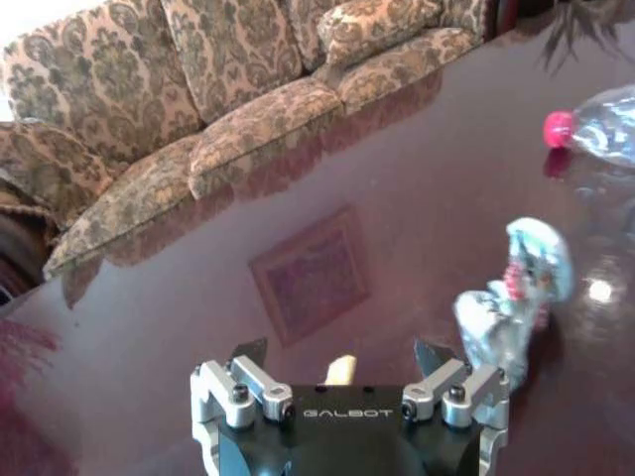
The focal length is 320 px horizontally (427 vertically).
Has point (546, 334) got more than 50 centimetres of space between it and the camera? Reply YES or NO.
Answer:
NO
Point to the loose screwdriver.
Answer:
Not found
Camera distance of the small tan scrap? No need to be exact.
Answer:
Around 25 centimetres
